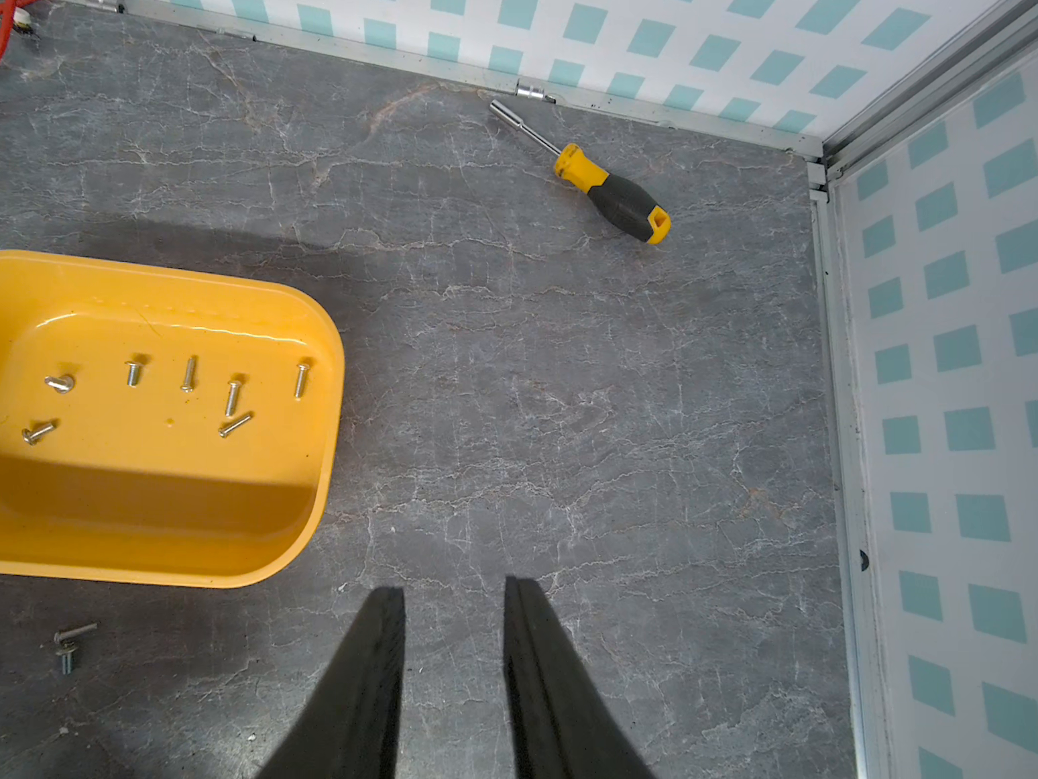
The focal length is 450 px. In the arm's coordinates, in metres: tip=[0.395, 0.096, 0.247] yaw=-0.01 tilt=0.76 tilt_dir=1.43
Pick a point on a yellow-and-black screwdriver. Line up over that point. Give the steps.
Yellow-and-black screwdriver: at (612, 186)
Spot straight below the gripper: (415, 540)
Error right in the picture ≈ 0.155 m
Error up in the picture ≈ 0.265 m
Picture right, in the arm's axes = (cos(yaw), sin(yaw)) = (cos(-0.01), sin(-0.01)) = (1.000, -0.010)
Picture up, in the arm's axes = (-sin(yaw), cos(yaw)) = (0.010, 1.000)
Move = error right × picture right + error up × picture up = 0.155 × (1.000, -0.010) + 0.265 × (0.010, 1.000) = (0.158, 0.263) m
New position = tip + move = (0.395, 0.096) + (0.158, 0.263) = (0.553, 0.359) m
Length of the move = √(0.158² + 0.263²) = 0.307 m
Already lined up (within 0.02 m)? 0.307 ≥ 0.02, so no
